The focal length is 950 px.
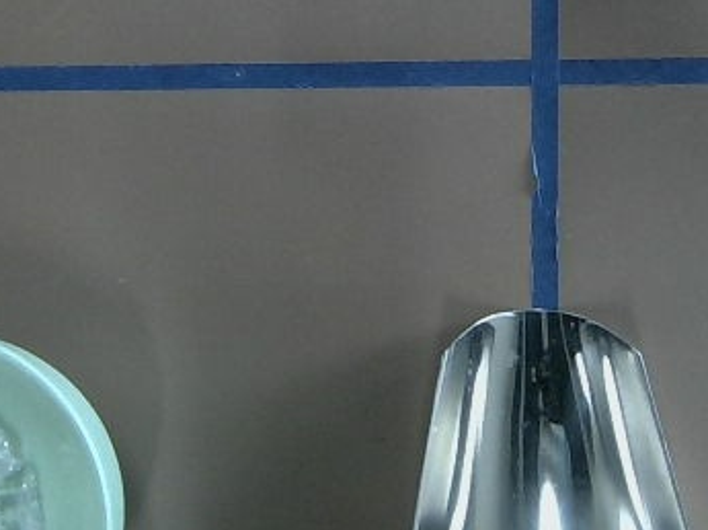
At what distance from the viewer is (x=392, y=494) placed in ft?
1.201

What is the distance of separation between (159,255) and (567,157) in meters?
0.162

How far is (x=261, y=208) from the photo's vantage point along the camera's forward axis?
369 mm

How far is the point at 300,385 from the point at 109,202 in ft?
0.339

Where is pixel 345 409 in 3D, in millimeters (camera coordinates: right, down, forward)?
(-3, 54, 367)

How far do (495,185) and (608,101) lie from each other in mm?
53

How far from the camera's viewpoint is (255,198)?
0.369m

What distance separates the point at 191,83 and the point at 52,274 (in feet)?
0.304

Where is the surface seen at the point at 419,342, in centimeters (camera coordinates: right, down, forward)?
(2.5, 2.9, 36.2)

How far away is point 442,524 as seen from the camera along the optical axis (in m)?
0.337

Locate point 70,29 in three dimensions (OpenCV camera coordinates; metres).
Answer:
(-0.112, -0.093, 0.377)

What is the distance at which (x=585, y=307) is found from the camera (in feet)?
1.155

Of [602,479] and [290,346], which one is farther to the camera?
[290,346]

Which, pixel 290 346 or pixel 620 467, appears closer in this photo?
pixel 620 467

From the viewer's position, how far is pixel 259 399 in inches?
14.66

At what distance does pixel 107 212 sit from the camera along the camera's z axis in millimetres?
378

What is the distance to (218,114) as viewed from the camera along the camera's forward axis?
0.370m

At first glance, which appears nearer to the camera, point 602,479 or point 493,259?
point 602,479

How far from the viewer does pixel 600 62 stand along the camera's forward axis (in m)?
0.347

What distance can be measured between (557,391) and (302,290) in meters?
0.102

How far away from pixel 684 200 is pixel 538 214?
0.054 meters
